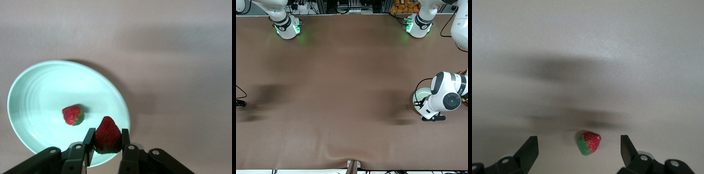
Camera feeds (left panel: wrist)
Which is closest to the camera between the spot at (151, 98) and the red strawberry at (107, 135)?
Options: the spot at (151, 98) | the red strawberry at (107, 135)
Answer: the red strawberry at (107, 135)
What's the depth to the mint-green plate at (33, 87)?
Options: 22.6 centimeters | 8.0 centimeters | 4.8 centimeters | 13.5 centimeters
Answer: 22.6 centimeters
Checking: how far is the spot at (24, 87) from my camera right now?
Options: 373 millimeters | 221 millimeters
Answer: 221 millimeters
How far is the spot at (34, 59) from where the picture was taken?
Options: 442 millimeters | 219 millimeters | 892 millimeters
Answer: 219 millimeters
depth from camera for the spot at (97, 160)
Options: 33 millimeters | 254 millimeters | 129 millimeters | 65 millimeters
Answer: 254 millimeters
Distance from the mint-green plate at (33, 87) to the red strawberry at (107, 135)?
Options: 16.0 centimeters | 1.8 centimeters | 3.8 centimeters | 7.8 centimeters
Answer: 16.0 centimeters
